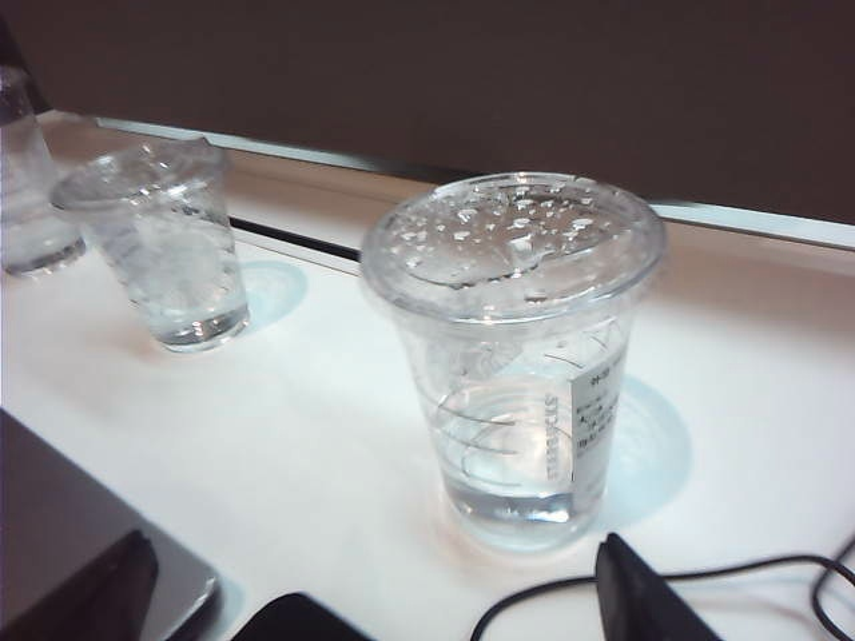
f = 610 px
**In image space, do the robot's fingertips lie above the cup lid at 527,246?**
no

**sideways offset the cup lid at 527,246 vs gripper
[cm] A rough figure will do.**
3 right

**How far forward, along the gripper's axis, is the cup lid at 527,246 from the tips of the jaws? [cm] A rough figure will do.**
11

